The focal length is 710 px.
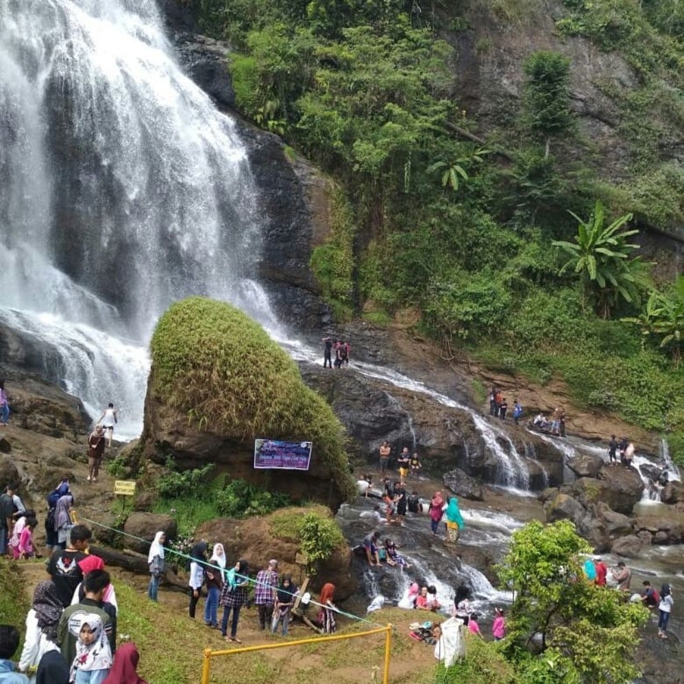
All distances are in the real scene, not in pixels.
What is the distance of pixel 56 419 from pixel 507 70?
2995 cm

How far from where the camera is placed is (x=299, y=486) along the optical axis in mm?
12680

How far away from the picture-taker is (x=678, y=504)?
72.0 feet

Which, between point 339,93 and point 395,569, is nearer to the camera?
point 395,569

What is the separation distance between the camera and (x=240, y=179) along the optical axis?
28.5 meters

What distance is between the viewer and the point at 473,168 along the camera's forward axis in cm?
3309

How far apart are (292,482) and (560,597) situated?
552 cm

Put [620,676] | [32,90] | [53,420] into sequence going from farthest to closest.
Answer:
[32,90]
[53,420]
[620,676]

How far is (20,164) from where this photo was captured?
23.8m

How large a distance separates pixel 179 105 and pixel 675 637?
24.9m

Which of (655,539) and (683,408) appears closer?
(655,539)

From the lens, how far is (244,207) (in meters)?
28.1

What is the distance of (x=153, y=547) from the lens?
948 cm

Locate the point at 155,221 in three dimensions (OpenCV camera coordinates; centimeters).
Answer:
(-669, -435, 2567)

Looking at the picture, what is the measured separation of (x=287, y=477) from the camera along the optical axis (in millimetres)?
12570

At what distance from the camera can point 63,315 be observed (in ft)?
72.4

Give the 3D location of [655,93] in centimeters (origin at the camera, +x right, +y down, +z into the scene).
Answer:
(1613, -1278, 3675)

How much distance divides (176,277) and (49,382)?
8.78m

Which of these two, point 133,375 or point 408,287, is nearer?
point 133,375

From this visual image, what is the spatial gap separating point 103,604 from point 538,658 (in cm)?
542

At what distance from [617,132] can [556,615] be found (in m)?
32.6

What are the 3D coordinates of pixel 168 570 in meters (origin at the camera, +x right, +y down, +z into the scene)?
(-2.52, 3.32, 10.39)

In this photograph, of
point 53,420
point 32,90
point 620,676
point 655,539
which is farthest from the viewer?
point 32,90
